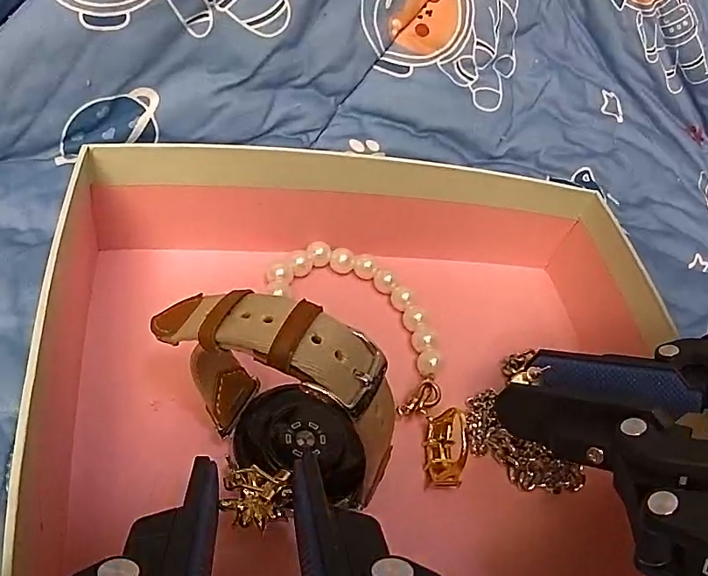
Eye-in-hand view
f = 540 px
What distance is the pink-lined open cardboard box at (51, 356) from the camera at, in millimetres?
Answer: 114mm
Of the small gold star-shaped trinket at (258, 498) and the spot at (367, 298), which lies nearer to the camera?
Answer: the small gold star-shaped trinket at (258, 498)
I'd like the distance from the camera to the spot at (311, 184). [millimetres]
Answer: 183mm
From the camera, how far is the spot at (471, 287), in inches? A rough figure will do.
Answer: 9in
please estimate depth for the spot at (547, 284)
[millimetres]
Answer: 237mm
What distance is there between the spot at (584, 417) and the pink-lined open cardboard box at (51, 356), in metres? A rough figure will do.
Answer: 0.14m
